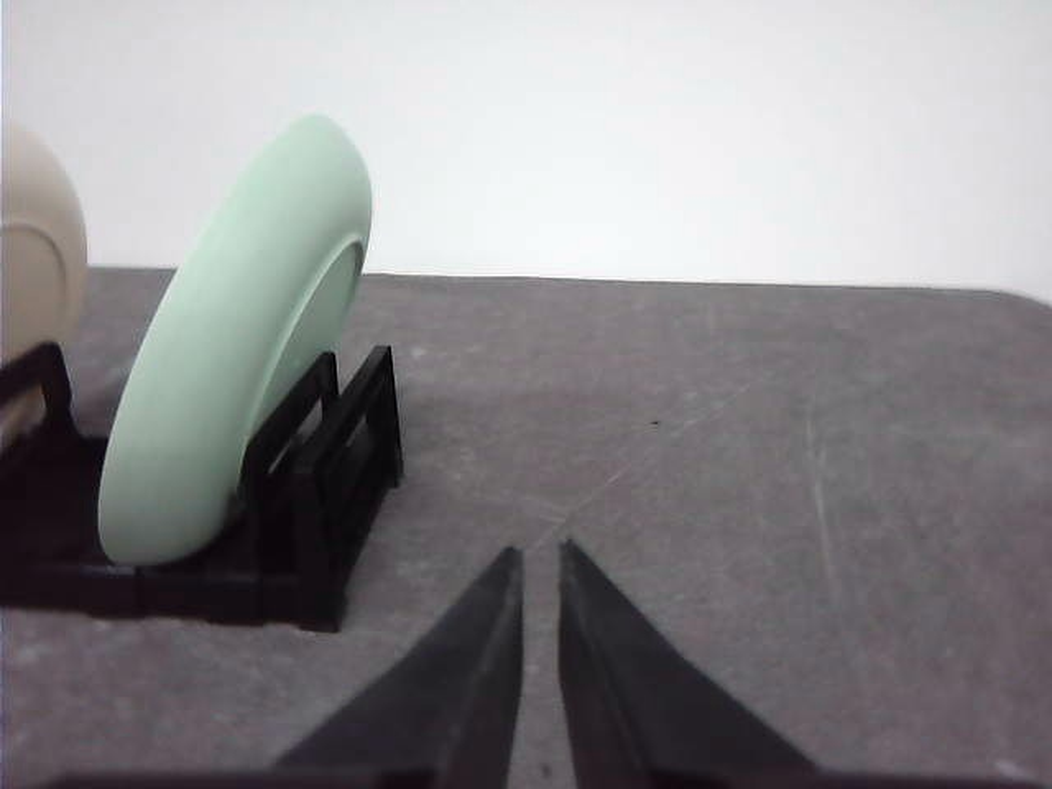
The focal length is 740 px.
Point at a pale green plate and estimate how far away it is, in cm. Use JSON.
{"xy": [232, 364], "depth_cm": 23.7}
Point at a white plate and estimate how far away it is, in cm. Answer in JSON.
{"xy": [36, 247], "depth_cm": 33.9}
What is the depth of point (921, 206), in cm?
68.3
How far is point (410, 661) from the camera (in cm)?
8.7
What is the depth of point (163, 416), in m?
0.23
